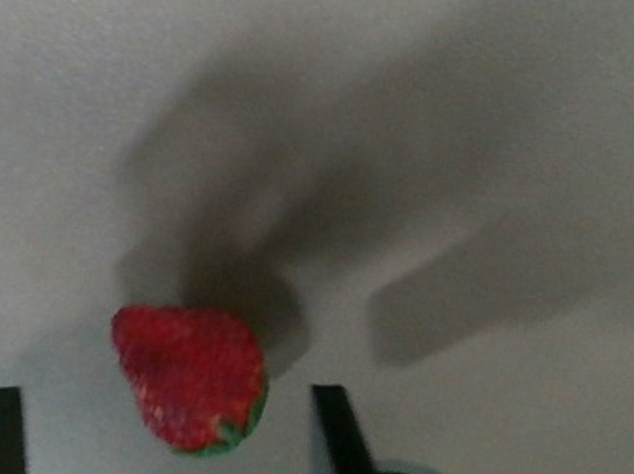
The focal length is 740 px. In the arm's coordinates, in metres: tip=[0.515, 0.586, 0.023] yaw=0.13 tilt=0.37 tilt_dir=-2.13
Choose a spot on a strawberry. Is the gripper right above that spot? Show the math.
Strawberry: at (190, 380)
Spot straight below the gripper: (186, 369)
Error right in the image: about 0.008 m
Error up in the image: about 0.018 m
Image right, in the arm's axes = (cos(yaw), sin(yaw)) = (cos(0.13), sin(0.13)) = (0.992, 0.130)
Image up, in the arm's axes = (-sin(yaw), cos(yaw)) = (-0.130, 0.992)
Move = error right * image right + error up * image up = 0.008 * (0.992, 0.130) + 0.018 * (-0.130, 0.992) = (0.006, 0.019) m
Goal = tip + move = (0.515, 0.586) + (0.006, 0.019) = (0.521, 0.605) m
Distance to move = sqrt(0.006^2 + 0.019^2) = 0.01992 m
Lined up (within 0.02 m)? 0.01992 < 0.02, so yes
